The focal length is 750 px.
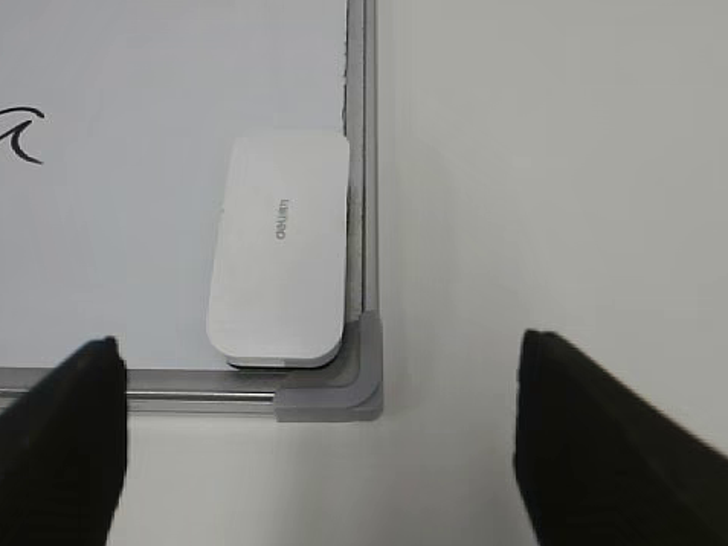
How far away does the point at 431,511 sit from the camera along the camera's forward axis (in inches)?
12.41

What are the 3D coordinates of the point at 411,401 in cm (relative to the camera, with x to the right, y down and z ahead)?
(2.1, 5.7, 34.0)

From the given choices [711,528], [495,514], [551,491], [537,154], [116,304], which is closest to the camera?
[711,528]

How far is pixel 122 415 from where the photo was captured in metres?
0.117

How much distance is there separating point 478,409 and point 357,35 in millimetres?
249

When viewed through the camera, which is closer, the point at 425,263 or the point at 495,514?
the point at 495,514

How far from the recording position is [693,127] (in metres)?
0.424

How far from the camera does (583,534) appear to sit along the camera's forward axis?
0.099 meters

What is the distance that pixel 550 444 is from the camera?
4.24 inches

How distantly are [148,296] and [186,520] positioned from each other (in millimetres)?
108

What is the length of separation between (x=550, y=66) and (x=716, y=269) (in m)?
0.155

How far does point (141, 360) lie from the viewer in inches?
13.51

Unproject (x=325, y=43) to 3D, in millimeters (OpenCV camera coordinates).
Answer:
(-24, -143, 459)

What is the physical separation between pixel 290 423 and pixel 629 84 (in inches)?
10.98

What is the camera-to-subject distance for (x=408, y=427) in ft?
1.095

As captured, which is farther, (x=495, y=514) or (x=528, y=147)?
(x=528, y=147)

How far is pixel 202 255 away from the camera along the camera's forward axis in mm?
375

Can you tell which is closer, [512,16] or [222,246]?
[222,246]

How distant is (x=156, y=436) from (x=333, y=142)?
0.163 meters

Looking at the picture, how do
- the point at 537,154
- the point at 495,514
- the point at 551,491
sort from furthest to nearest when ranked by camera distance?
the point at 537,154 → the point at 495,514 → the point at 551,491

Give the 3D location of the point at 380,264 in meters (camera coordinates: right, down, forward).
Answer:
(0.008, -0.004, 0.378)

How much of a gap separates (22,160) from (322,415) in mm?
229

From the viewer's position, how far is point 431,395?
34.1cm
